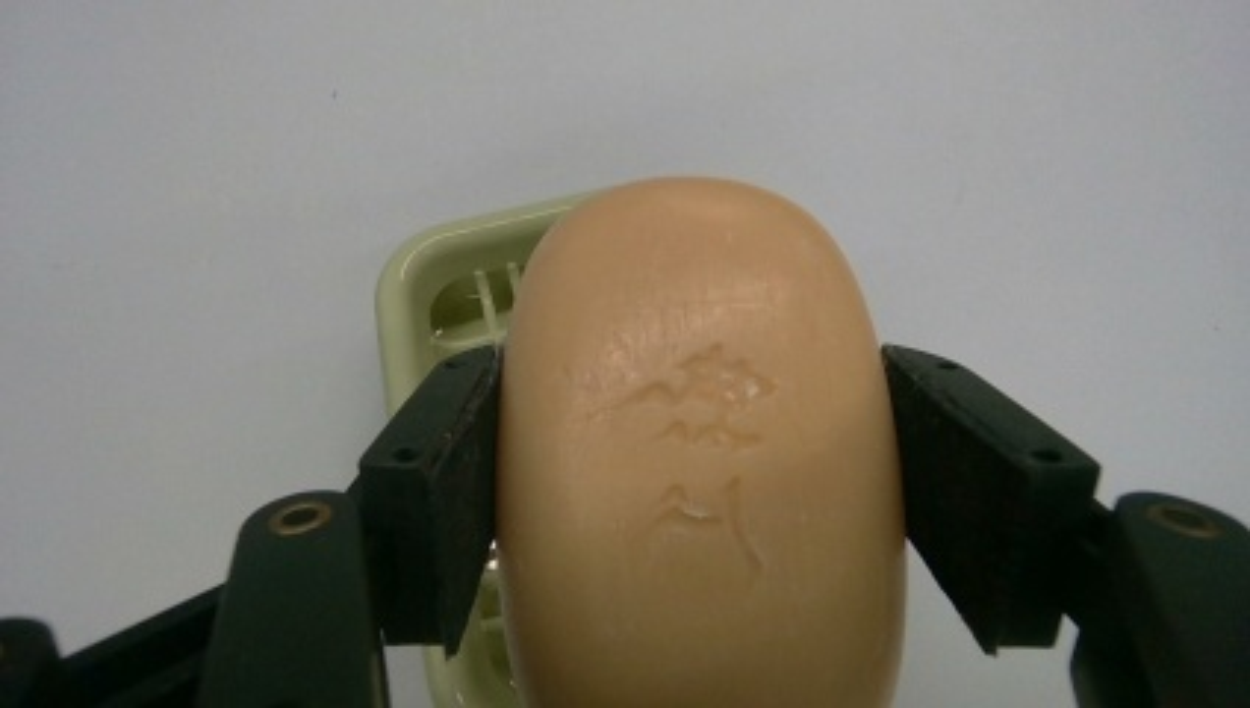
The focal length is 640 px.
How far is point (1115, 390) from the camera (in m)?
0.178
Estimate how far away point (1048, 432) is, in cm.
7.2
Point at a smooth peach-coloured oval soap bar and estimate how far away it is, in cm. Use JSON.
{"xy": [700, 497], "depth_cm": 7.4}
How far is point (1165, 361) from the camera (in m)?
0.181
